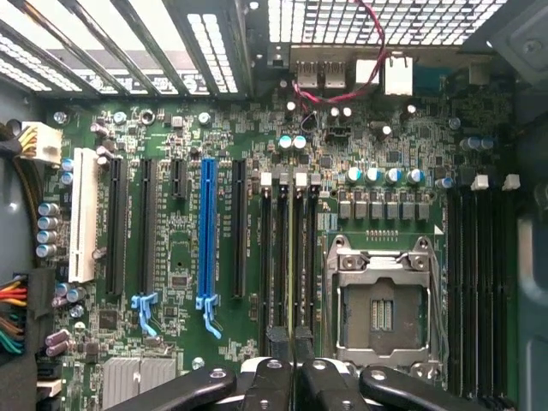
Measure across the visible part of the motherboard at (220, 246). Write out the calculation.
Real size ≈ 27.4 cm
Edges: (45, 257), (447, 233)
Size in the image = √((447 − 45)² + (257 − 233)²) = 403 px
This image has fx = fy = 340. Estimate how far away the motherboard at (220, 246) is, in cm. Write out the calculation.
Depth = focal length × real size / size in the image = 340 × 27.4 / 403 = 23.1 cm
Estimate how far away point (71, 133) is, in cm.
23.2
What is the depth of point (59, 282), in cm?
22.4
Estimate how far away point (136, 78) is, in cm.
20.2
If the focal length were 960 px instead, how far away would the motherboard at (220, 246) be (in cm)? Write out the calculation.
Depth = focal length × real size / size in the image = 960 × 27.4 / 403 = 65.3 cm
